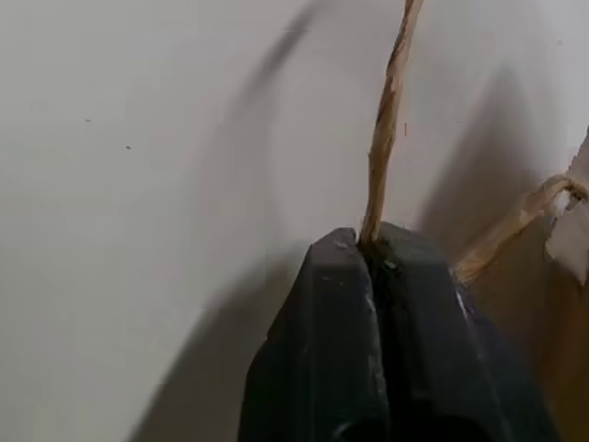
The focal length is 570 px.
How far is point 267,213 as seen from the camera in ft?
0.34

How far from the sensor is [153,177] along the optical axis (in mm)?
88

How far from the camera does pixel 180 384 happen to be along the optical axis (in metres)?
0.09

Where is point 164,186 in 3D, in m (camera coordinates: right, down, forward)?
(-0.020, -0.006, 0.090)

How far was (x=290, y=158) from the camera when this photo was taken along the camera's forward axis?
4.37 inches

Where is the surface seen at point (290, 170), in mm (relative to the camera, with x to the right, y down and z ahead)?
(-1, -10, 111)

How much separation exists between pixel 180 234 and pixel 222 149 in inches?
0.69

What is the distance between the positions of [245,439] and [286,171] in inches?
2.25

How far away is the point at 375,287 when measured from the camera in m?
0.08

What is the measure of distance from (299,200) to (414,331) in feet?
0.16

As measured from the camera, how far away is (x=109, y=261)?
0.08 m

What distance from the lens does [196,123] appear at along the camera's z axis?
0.10 m

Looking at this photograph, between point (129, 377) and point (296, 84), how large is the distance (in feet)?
0.21

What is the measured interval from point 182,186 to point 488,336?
0.05m

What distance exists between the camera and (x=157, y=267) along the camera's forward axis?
8.7cm

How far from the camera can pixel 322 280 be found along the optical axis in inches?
2.87

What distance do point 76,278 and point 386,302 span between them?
4.2 cm

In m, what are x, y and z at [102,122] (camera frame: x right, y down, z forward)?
(-0.028, -0.014, 0.083)
